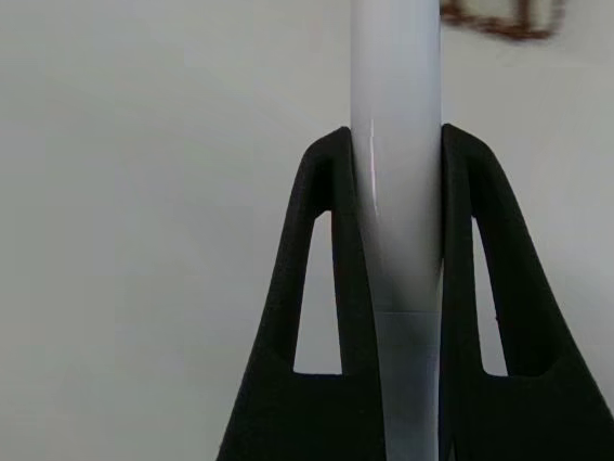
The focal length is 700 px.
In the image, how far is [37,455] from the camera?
0.857 feet

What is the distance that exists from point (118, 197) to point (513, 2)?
0.526ft

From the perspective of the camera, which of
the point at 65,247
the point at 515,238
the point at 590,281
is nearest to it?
the point at 515,238

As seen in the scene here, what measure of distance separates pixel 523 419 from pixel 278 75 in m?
0.193

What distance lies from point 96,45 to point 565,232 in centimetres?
19.4

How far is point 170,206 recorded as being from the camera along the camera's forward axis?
26.2 centimetres

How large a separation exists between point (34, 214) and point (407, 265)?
19.9cm

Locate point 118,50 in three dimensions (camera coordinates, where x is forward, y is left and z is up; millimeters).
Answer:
(279, 76, 72)

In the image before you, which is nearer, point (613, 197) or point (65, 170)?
point (613, 197)

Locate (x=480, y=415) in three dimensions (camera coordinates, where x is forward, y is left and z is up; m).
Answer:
(0.082, -0.020, -0.021)

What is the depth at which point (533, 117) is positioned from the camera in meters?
0.226

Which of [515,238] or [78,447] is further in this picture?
[78,447]

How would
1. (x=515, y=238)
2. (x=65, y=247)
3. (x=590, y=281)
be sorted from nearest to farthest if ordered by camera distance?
(x=515, y=238) < (x=590, y=281) < (x=65, y=247)

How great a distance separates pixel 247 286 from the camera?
9.79 inches

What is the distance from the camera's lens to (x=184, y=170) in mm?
262

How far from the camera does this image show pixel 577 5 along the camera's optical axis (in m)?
0.226

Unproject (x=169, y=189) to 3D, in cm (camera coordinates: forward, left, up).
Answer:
(26.3, 5.1, 1.6)

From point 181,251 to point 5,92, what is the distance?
108 millimetres

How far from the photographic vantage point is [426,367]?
0.123 meters

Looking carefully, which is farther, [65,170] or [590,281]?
[65,170]

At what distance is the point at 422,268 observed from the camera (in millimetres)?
123

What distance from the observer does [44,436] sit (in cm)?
26.2

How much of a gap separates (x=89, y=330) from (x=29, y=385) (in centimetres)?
3.1
